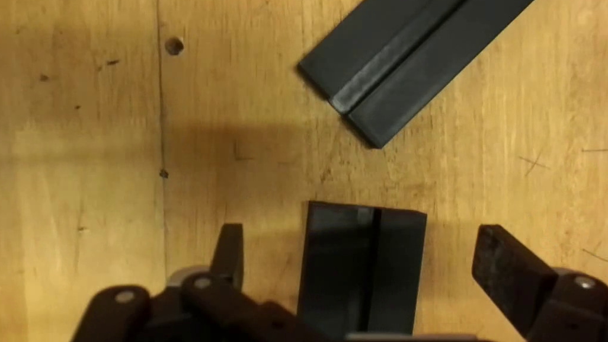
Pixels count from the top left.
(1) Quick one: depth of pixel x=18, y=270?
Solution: 219 mm
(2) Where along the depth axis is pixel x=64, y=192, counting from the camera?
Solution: 220 mm
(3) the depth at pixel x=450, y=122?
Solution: 246 mm
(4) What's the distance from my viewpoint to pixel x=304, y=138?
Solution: 236 mm
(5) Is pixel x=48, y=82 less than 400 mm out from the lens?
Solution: yep
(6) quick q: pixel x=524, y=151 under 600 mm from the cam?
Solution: yep
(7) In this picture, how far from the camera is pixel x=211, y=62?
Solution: 226 mm
